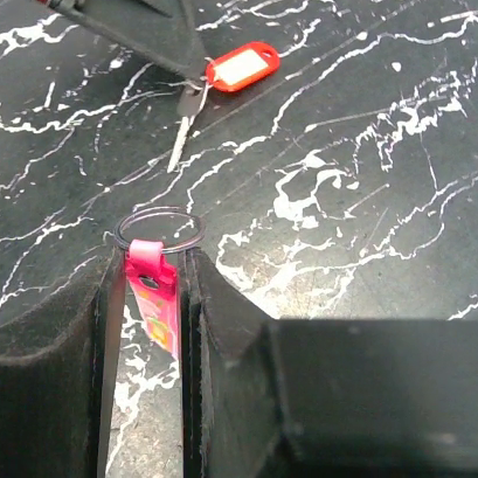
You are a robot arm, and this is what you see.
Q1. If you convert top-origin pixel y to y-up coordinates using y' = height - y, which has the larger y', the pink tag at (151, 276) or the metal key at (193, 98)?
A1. the metal key

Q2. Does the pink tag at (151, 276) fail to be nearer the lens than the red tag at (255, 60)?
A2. no

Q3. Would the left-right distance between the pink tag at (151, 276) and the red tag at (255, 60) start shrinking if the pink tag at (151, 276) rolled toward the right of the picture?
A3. yes

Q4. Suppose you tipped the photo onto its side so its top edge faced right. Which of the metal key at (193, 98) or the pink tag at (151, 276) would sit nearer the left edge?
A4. the pink tag

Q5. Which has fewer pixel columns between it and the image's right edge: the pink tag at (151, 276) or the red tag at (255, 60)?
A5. the red tag

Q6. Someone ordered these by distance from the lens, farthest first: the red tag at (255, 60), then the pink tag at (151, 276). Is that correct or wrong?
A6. correct

